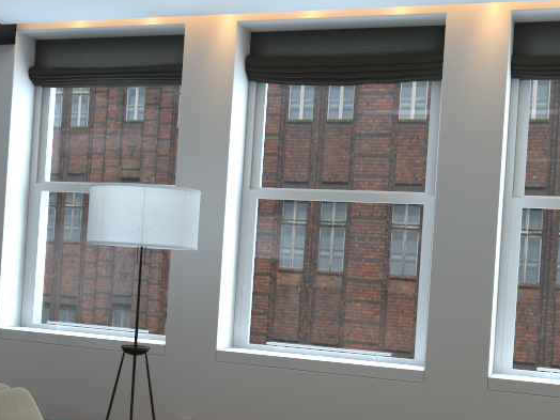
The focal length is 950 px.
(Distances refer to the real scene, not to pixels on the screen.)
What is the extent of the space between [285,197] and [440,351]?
1586mm

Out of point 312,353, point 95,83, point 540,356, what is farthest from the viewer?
point 95,83

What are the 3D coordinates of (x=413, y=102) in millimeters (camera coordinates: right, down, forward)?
(915, -745, 6746)

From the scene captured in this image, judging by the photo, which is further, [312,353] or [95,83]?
[95,83]

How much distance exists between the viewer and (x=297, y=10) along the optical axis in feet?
21.0

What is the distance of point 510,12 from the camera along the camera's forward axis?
20.4 feet

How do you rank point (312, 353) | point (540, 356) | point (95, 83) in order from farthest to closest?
1. point (95, 83)
2. point (312, 353)
3. point (540, 356)

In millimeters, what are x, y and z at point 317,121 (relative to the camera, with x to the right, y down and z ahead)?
(268, -637, 6935)

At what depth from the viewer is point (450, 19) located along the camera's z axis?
250 inches

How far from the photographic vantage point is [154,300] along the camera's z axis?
23.5 feet

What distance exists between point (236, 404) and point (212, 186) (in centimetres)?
154

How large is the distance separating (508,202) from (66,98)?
351cm

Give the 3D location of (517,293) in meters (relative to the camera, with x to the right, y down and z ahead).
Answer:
(1.56, 0.55, 6.40)

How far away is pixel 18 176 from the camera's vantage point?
7405 millimetres

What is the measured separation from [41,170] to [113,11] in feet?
5.35

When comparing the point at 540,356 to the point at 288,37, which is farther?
the point at 288,37

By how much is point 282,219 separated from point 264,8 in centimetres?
151

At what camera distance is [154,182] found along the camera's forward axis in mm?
7281

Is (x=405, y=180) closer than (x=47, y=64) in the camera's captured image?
Yes

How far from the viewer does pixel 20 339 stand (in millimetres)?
7102

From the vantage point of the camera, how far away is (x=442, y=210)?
6.25 metres

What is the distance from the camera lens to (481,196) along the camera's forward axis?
6190mm

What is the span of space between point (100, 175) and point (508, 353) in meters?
3.32
